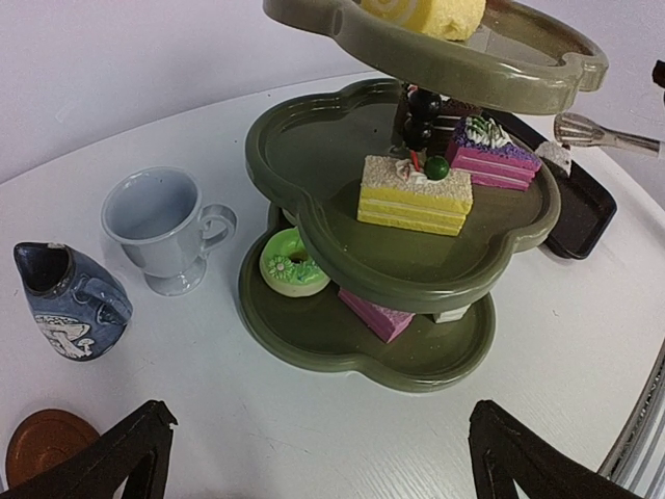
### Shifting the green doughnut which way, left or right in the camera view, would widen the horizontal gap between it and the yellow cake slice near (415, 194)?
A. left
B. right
A.

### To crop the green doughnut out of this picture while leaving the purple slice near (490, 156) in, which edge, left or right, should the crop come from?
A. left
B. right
A.

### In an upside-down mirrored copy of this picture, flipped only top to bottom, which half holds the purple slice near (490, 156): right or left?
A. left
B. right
B.

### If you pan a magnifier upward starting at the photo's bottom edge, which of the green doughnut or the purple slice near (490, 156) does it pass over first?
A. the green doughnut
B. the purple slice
A.

